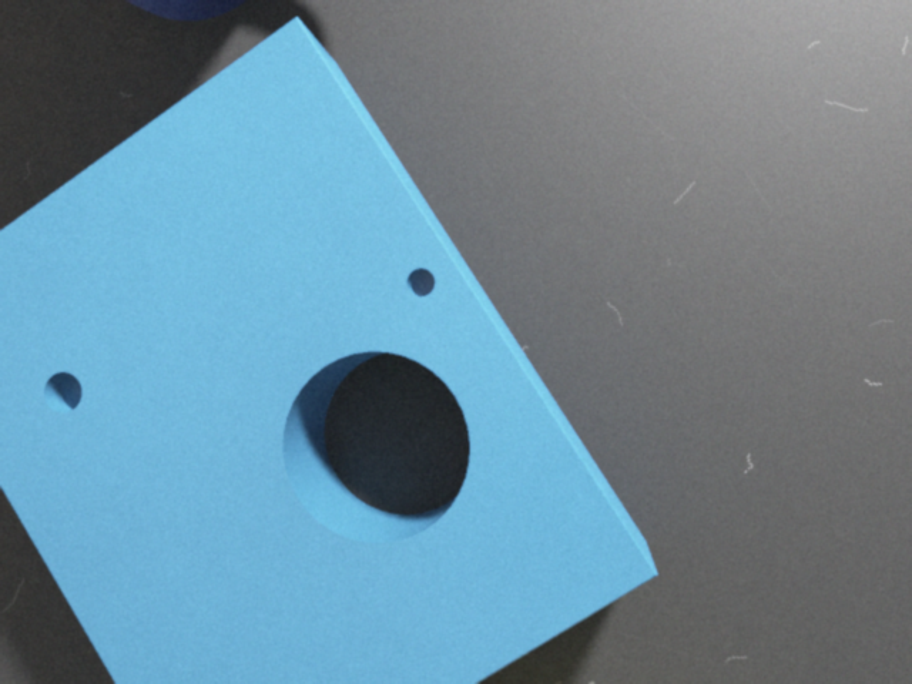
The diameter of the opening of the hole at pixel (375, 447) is 0.052 m.
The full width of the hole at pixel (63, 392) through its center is 0.012 m.
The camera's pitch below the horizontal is 82°.
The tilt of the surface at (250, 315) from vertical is 90°.
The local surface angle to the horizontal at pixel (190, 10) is 83°.
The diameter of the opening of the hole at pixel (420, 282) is 0.008 m.
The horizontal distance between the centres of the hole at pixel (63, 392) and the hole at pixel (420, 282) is 0.108 m.
